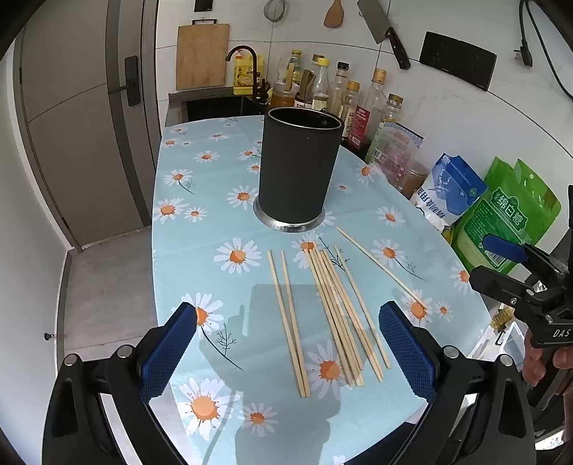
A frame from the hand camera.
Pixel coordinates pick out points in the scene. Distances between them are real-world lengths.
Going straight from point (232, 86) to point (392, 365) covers 130 centimeters.
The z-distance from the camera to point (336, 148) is 28 centimeters.
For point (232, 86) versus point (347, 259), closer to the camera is point (347, 259).
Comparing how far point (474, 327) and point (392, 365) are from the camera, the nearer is point (392, 365).
